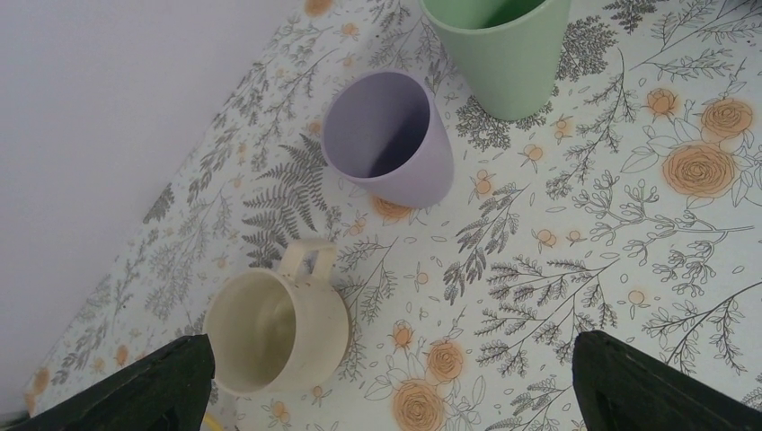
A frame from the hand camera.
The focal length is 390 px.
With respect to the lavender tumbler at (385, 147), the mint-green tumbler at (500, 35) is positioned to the right in the frame.
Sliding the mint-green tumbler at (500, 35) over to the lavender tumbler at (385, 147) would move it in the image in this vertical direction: down.
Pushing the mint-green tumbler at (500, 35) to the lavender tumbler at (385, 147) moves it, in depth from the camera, farther
